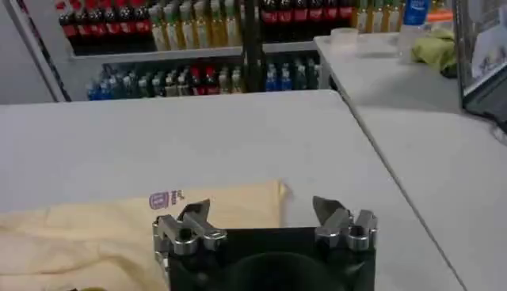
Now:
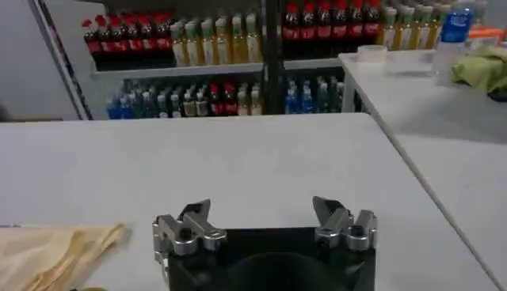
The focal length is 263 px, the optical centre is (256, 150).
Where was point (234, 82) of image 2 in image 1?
[215, 66]
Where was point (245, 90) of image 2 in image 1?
[226, 74]
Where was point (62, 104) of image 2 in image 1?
[38, 91]
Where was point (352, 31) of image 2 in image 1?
[328, 14]
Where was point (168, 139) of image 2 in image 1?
[152, 116]
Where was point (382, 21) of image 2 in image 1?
[355, 5]
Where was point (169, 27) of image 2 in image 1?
[148, 10]
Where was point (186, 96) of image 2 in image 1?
[167, 80]
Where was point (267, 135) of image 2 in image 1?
[243, 111]
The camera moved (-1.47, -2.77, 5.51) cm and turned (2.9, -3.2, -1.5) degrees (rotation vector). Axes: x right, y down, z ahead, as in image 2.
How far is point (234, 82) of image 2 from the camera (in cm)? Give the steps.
In image 1: (215, 66)
Lens distortion: small
With the camera's turn undone = (215, 66) rotated by (-2.9, 3.2, 1.5) degrees = (232, 80)
Shift in x = 232 - 234 = -2 px, too small to triangulate
Estimated depth ≈ 142.5 cm
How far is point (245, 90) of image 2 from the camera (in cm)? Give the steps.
In image 1: (226, 74)
Lens distortion: small
With the camera's turn undone = (226, 74) rotated by (-2.9, 3.2, 1.5) degrees = (243, 88)
Shift in x = 243 - 245 = -2 px, too small to triangulate
Estimated depth ≈ 138.8 cm
